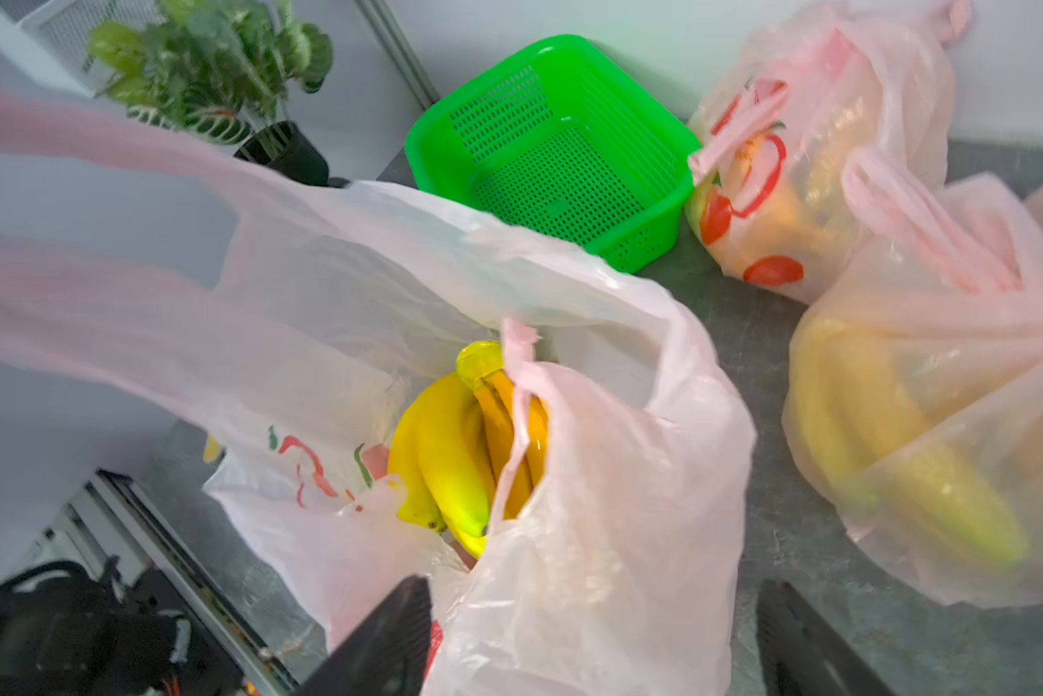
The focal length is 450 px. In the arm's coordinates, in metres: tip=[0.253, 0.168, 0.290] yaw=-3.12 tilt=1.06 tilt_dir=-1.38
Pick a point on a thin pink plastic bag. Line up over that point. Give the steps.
Thin pink plastic bag: at (1009, 406)
Where the gripper would land: (702, 646)
Gap right in the image ≈ 0.175 m
Gap up in the image ≈ 0.092 m
Image right, in the arm's axes = (cos(yaw), sin(yaw)) = (cos(-3.12), sin(-3.12)) = (-1.000, -0.022)
Image up, in the arm's axes = (-sin(yaw), cos(yaw)) = (0.022, -1.000)
Move = gap right × image right + gap up × image up = 0.175 × (-1.000, -0.022) + 0.092 × (0.022, -1.000) = (-0.173, -0.096) m
New position = tip + move = (0.253, 0.168) + (-0.173, -0.096) = (0.080, 0.072) m
Distance to move = √((-0.173)² + (-0.096)²) = 0.198 m
Lined up before the move (within 0.02 m)? 0.198 ≥ 0.02, so no
